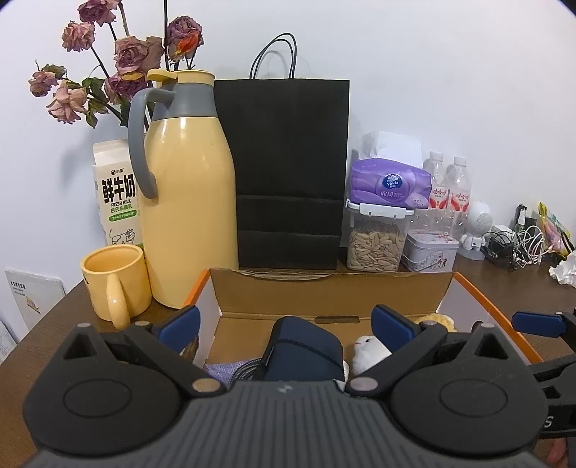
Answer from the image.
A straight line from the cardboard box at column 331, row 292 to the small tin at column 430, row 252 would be 25.3 centimeters long.
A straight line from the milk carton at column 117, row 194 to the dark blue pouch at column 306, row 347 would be 37.5 centimeters long.
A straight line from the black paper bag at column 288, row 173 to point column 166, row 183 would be 21.0 centimeters long.
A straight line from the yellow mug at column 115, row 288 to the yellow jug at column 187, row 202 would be 13.5 centimeters long.
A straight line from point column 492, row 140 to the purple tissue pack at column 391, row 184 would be 39.5 centimeters long.
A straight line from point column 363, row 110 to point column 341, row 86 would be 14.3 centimeters long.
